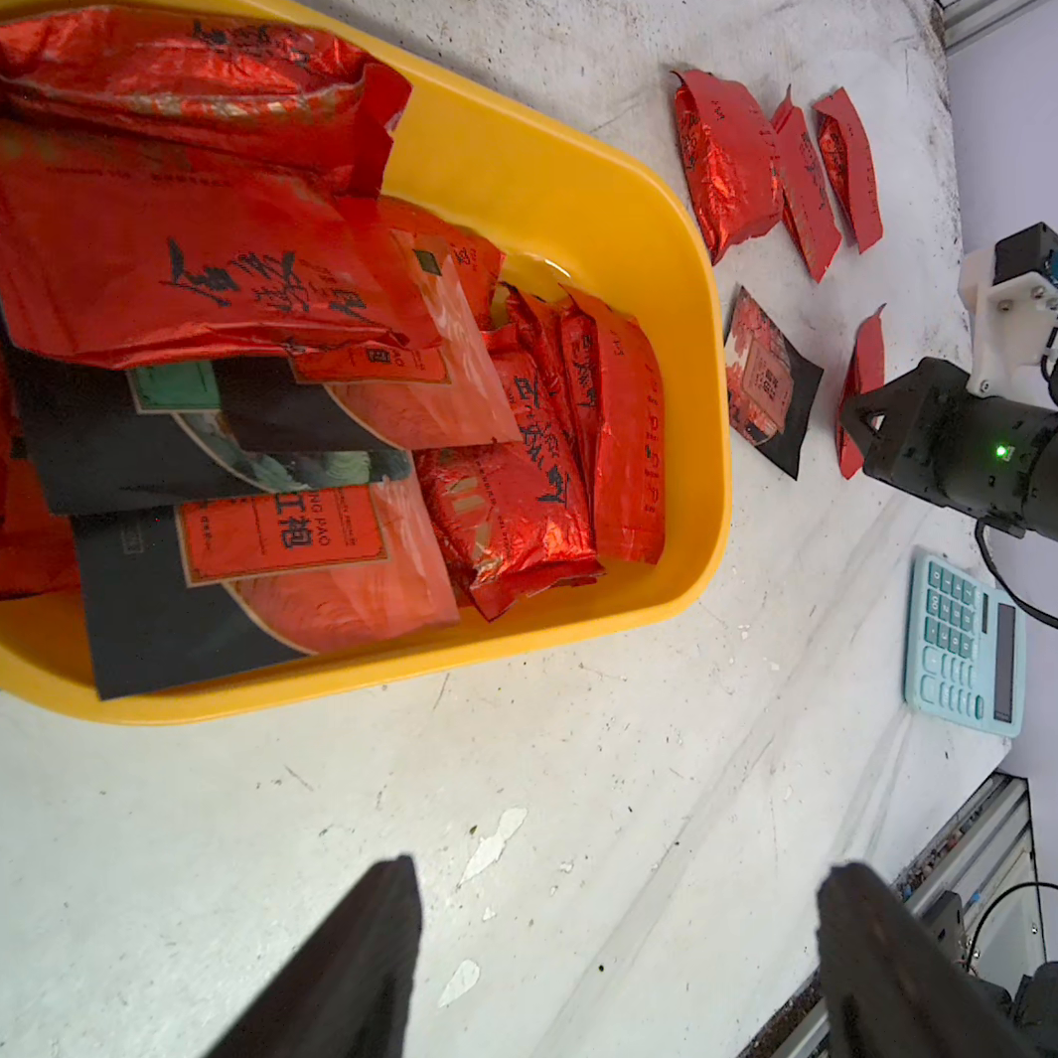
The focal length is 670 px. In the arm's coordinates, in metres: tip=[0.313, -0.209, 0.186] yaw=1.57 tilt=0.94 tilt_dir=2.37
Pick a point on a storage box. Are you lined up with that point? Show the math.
Storage box: at (567, 169)
Spot straight below the gripper: (268, 753)
Error right in the picture ≈ 0.068 m
Error up in the picture ≈ 0.191 m
Picture right, in the arm's axes = (cos(yaw), sin(yaw)) = (cos(1.57), sin(1.57)) = (0.001, 1.000)
Picture up, in the arm's axes = (-sin(yaw), cos(yaw)) = (-1.000, 0.001)
Move = error right · picture right + error up · picture up = 0.068 · (0.001, 1.000) + 0.191 · (-1.000, 0.001) = (-0.191, 0.068) m
Goal = tip + move = (0.313, -0.209) + (-0.191, 0.068) = (0.122, -0.141) m
Length of the move = √((-0.191)² + 0.068²) = 0.203 m
Lined up (within 0.02 m)? 0.203 ≥ 0.02, so no
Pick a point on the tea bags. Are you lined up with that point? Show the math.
Tea bags: at (175, 263)
Spot straight below the gripper: (268, 753)
Error right in the picture ≈ -0.047 m
Error up in the picture ≈ 0.113 m
Picture right, in the arm's axes = (cos(yaw), sin(yaw)) = (cos(1.57), sin(1.57)) = (0.001, 1.000)
Picture up, in the arm's axes = (-sin(yaw), cos(yaw)) = (-1.000, 0.001)
Move = error right · picture right + error up · picture up = -0.047 · (0.001, 1.000) + 0.113 · (-1.000, 0.001) = (-0.113, -0.047) m
Goal = tip + move = (0.313, -0.209) + (-0.113, -0.047) = (0.200, -0.256) m
Length of the move = √((-0.113)² + (-0.047)²) = 0.122 m
Lined up (within 0.02 m)? 0.122 ≥ 0.02, so no
